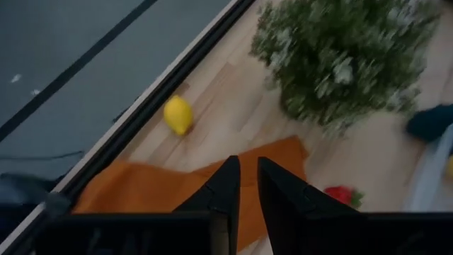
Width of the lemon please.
About 5.3 centimetres, judging by the image.
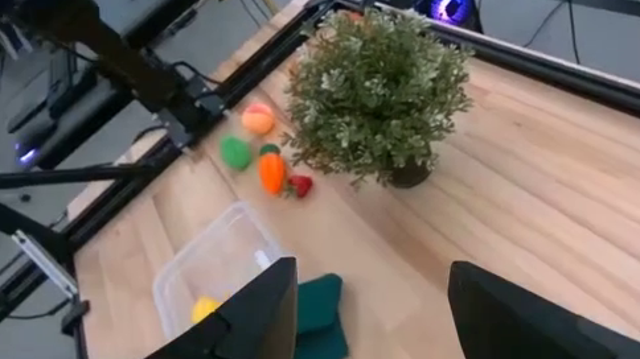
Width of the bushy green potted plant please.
About 18.5 centimetres, judging by the image.
